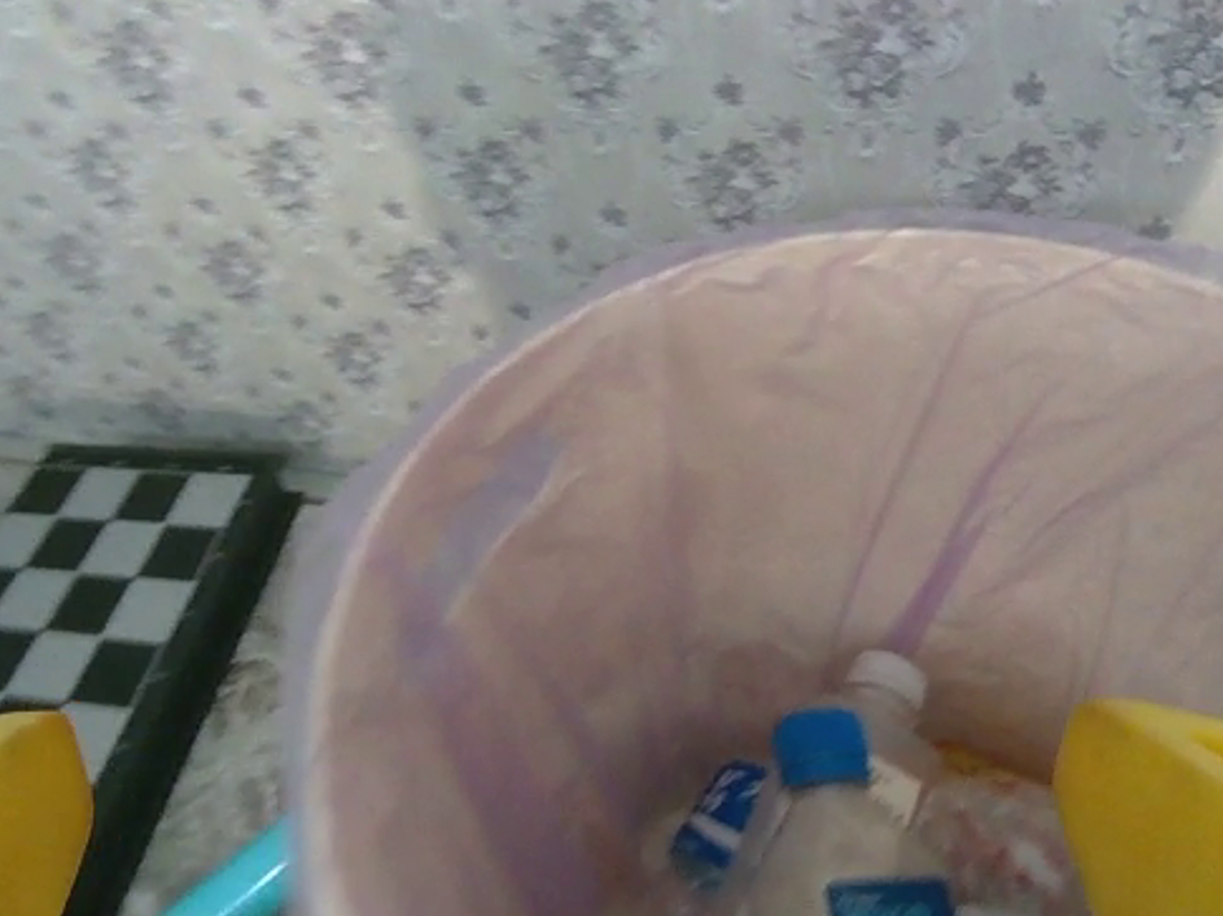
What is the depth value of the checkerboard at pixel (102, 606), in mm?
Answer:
563 millimetres
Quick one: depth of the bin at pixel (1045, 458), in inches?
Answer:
13 inches
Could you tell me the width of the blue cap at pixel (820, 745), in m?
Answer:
0.03 metres
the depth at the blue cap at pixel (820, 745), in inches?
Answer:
13 inches
